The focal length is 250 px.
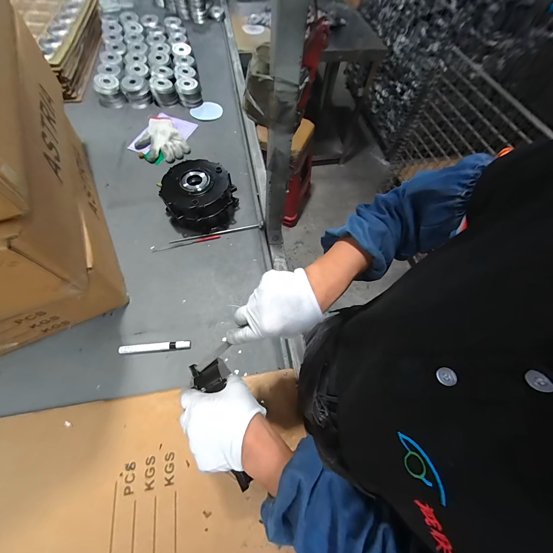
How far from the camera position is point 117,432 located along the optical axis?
0.458 metres

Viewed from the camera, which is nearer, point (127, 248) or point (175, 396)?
point (175, 396)

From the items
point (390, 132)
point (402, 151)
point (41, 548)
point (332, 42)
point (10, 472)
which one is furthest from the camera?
point (390, 132)

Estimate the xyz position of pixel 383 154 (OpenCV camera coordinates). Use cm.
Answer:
(86.1, -98.4, 202.2)

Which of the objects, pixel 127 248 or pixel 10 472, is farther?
pixel 127 248

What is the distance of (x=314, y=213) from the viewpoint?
179.8 cm

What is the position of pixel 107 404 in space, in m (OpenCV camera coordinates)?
(-0.321, 0.243, 0.477)

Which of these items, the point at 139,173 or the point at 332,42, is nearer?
the point at 139,173

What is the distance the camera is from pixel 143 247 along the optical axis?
65.2 centimetres

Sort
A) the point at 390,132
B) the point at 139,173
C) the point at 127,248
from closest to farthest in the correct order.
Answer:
the point at 127,248
the point at 139,173
the point at 390,132

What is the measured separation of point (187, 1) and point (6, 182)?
58.97 inches

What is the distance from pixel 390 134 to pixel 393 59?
497 millimetres

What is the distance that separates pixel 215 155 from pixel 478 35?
2.169 meters

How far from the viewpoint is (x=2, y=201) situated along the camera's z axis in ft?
0.863

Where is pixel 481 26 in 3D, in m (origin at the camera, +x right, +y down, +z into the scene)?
(1.404, -1.711, 1.718)

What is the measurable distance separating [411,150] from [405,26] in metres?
1.010

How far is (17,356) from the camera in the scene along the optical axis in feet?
1.647

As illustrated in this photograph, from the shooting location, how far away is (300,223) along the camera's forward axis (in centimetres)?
173.3

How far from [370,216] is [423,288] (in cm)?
11.0

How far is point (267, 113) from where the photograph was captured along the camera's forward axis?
409 mm

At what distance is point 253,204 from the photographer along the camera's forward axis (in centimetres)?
75.0

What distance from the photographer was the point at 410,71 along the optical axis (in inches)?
67.03

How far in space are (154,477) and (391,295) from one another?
492 mm
